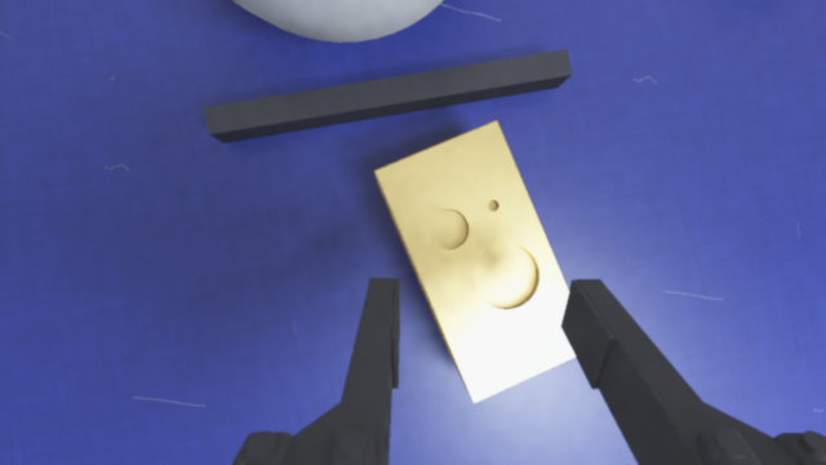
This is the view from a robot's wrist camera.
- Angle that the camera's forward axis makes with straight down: 3 degrees
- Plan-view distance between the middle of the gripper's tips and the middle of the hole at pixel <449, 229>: 2 cm
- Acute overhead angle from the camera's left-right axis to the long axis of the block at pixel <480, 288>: 67 degrees
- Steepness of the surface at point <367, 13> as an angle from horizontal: 77 degrees
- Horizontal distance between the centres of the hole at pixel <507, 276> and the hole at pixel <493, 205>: 3 cm
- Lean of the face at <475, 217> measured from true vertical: 89 degrees
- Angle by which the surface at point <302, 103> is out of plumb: 90 degrees
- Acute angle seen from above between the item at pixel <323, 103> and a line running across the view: 11 degrees
